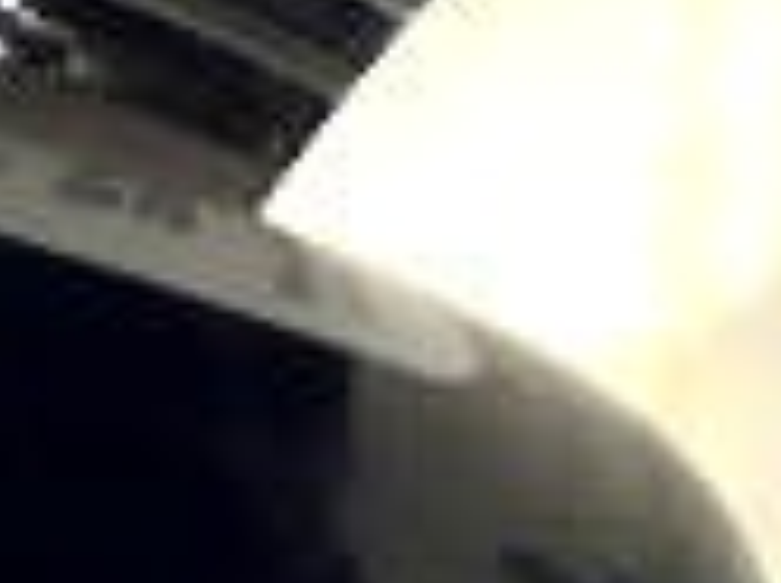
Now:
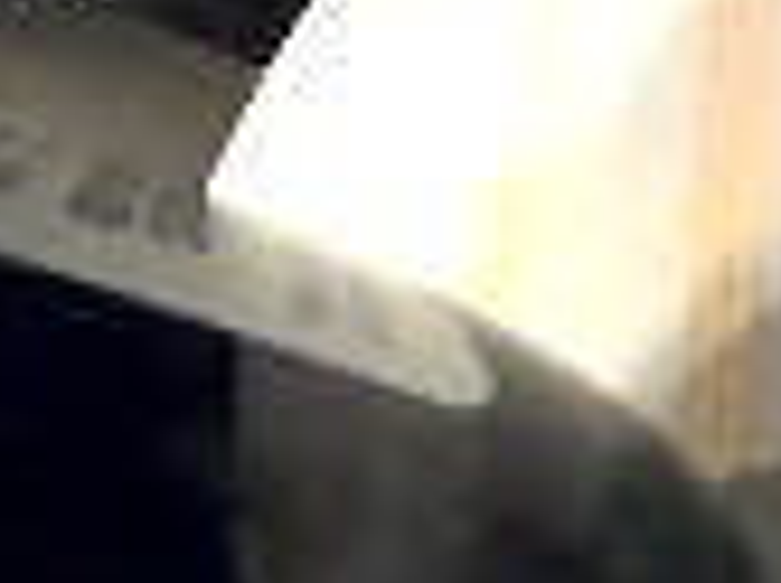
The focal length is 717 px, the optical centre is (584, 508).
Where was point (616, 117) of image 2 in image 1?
[624, 295]
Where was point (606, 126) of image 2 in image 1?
[619, 300]
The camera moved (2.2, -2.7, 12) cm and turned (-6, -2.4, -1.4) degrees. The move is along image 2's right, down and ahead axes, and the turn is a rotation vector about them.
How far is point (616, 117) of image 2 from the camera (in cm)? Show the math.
Same point in image 1: (624, 295)
Lens distortion: too large to triangulate
Depth by eye ≈ 13.9 cm
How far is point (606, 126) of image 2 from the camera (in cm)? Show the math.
Same point in image 1: (619, 300)
Lens distortion: too large to triangulate
Depth by eye ≈ 14.2 cm
